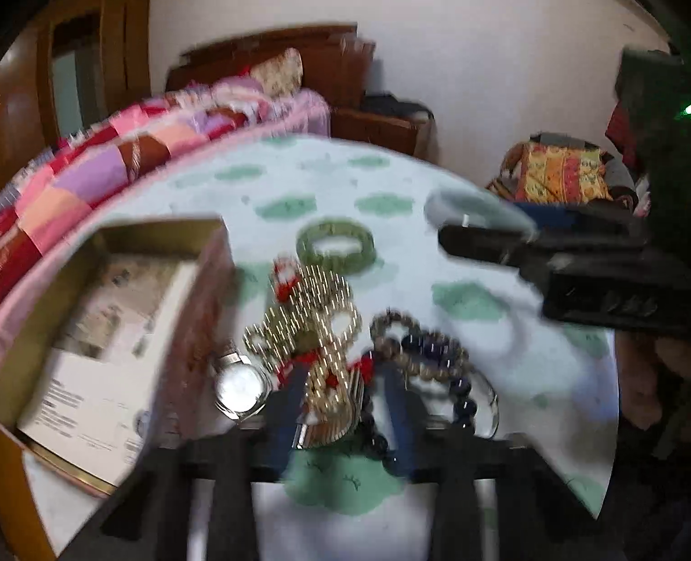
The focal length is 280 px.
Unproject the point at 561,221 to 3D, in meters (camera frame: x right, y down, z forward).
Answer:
(0.139, -0.040, 0.138)

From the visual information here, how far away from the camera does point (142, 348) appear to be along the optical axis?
0.151 meters

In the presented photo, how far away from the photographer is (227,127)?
0.996m

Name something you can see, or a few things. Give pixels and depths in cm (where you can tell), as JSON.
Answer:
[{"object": "silver watch", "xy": [242, 387], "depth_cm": 14.7}, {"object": "gold bead strands", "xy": [314, 323]}]

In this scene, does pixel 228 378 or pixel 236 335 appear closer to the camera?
pixel 228 378

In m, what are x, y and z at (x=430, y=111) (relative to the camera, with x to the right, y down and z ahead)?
(0.535, -1.075, 1.479)

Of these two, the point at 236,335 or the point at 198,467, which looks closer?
the point at 198,467

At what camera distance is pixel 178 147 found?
0.795 m

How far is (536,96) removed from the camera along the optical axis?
1.138m

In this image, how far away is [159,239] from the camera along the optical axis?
0.204m

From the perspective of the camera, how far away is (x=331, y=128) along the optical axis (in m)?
1.516

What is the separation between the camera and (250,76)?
1422mm

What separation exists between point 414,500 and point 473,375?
0.294ft

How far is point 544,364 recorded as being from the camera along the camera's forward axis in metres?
0.167

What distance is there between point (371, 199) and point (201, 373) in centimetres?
25.5

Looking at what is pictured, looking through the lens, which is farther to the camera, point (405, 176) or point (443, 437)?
point (405, 176)

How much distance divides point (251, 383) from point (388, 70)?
1983mm

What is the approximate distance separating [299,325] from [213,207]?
0.646 feet
